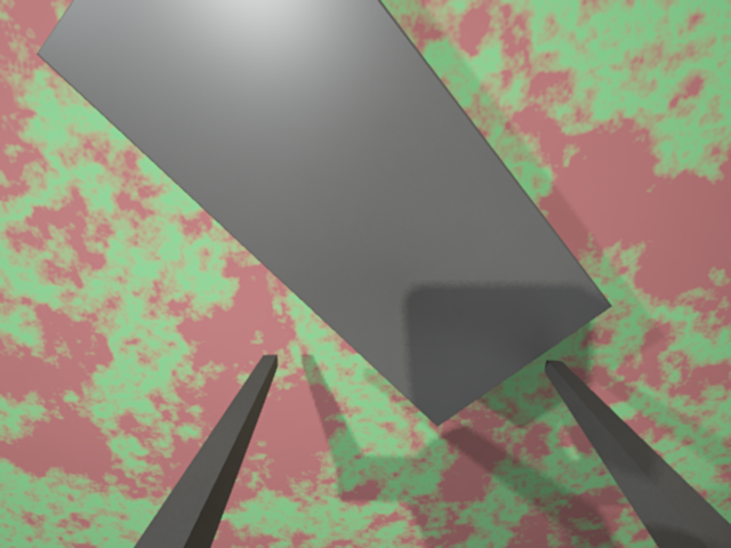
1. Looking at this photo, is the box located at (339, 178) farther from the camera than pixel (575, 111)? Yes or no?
No.
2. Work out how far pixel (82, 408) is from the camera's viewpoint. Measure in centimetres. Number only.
18
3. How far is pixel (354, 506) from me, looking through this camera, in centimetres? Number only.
20
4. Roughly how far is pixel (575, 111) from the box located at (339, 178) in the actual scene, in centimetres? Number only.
9
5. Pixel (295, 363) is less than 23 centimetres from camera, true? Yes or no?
Yes.
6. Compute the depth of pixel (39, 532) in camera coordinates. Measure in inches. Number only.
8
